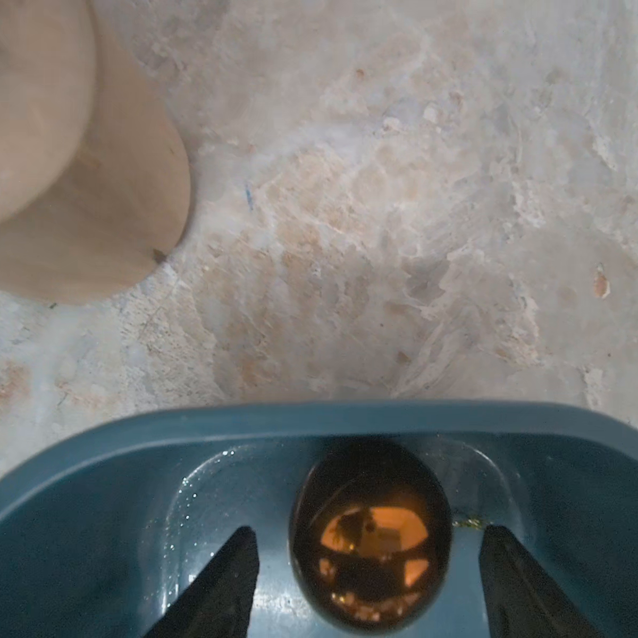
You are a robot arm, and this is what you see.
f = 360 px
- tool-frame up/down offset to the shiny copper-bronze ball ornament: 0.9 centimetres up
